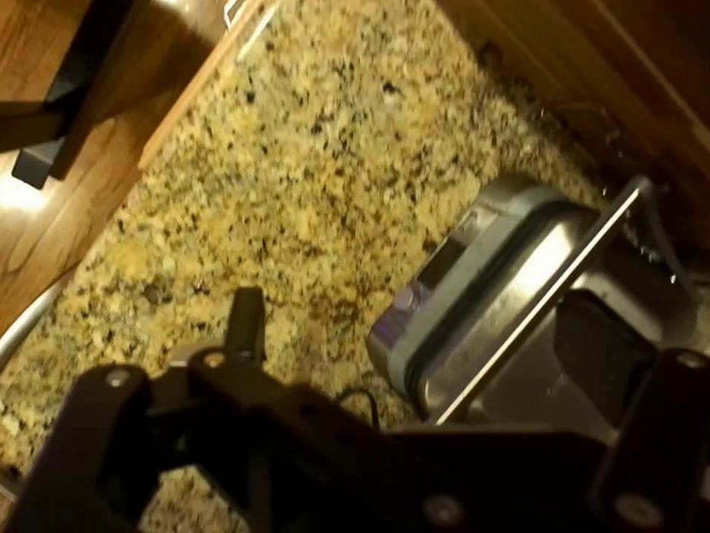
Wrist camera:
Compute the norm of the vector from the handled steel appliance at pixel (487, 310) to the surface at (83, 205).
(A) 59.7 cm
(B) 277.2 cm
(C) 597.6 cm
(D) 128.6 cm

D

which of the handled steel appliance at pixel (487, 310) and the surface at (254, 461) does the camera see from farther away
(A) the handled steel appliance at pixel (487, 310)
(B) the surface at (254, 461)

A

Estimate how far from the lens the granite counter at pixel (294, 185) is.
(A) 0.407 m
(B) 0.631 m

B

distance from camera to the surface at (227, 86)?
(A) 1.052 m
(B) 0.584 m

B

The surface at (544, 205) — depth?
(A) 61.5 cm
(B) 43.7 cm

A

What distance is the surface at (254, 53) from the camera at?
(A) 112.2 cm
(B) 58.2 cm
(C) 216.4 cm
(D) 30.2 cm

B

